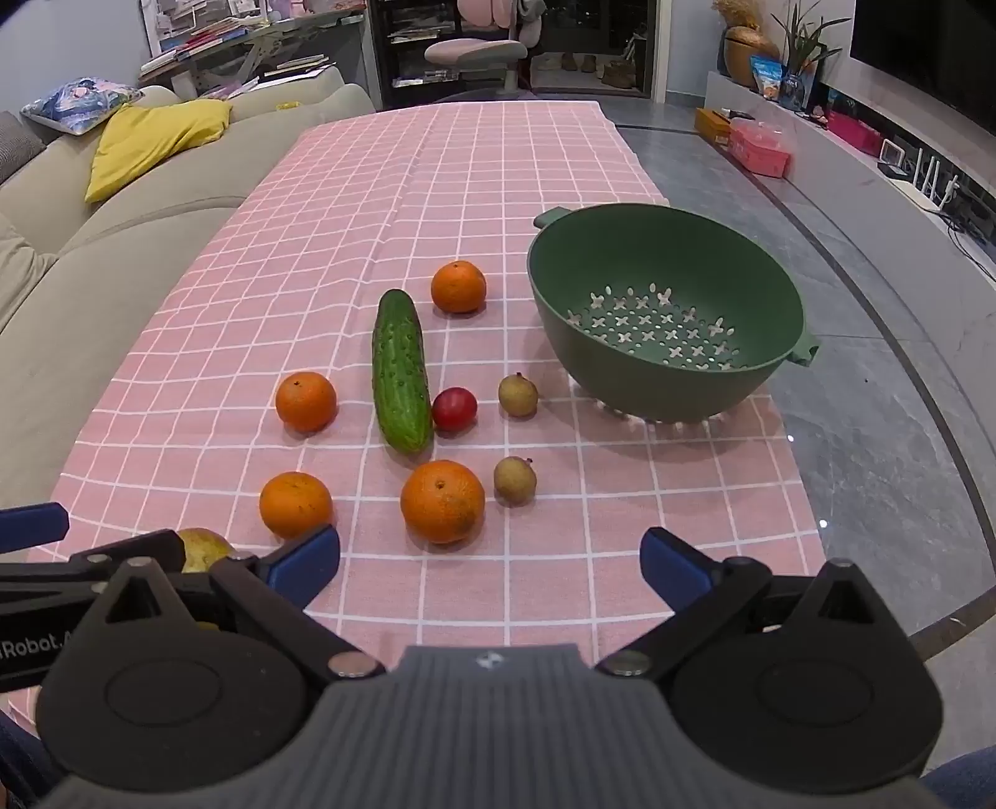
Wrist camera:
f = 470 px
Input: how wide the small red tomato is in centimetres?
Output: Roughly 2.9 cm
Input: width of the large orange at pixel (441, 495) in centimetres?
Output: Roughly 4.5 cm
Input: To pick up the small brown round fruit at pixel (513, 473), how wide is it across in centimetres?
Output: Roughly 2.5 cm
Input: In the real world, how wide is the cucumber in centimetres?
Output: Roughly 3.6 cm
